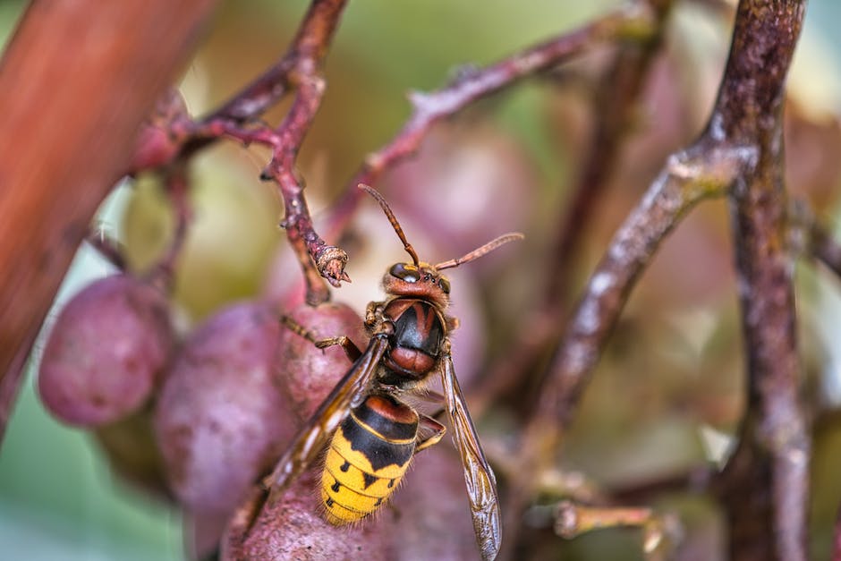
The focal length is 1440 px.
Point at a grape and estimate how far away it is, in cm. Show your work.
Location: (223, 408)
Edges: (201, 512), (246, 302)
Size in the image = sqrt((246 - 201)^2 + (512 - 302)^2) = 215 px
Real size ≈ 1.8 cm
Distance from the camera = focal length * real size / size in the image = 1440 * 1.8 / 215 = 12.1 cm
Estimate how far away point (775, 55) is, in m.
0.105
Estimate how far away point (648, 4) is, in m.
0.132
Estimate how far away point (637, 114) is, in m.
0.144
